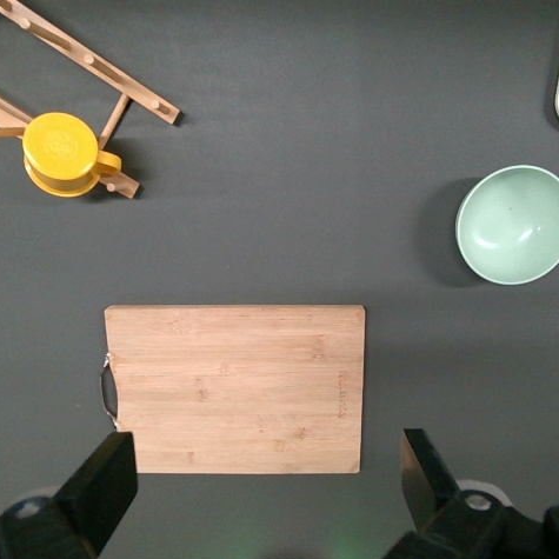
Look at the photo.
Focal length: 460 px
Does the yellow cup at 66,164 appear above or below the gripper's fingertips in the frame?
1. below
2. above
2
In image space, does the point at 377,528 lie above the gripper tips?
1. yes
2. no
2
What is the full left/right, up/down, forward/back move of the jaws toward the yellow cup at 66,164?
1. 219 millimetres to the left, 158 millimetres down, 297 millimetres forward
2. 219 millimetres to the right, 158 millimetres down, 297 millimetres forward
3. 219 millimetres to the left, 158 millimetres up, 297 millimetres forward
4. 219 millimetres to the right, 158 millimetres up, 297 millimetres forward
3
